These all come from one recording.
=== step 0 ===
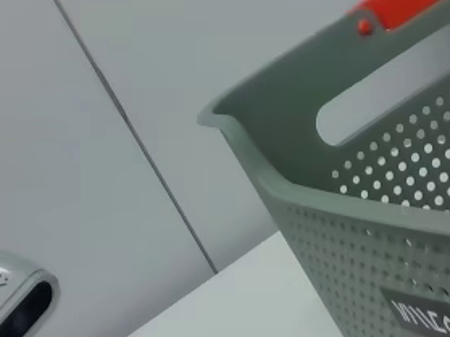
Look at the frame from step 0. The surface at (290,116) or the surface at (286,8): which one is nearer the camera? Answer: surface at (290,116)
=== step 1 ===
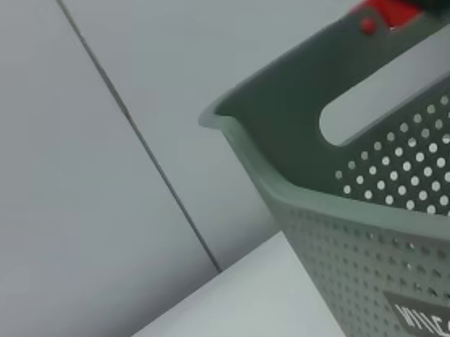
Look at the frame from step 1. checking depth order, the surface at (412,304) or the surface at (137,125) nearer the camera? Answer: surface at (412,304)
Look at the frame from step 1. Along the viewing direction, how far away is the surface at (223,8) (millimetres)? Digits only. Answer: 907
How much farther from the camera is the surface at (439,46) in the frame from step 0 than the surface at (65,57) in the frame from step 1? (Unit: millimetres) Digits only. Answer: 133
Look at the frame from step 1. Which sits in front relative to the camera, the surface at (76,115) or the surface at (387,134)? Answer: surface at (387,134)
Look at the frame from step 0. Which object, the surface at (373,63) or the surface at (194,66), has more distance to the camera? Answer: surface at (194,66)
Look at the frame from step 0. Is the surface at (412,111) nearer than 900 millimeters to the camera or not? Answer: yes
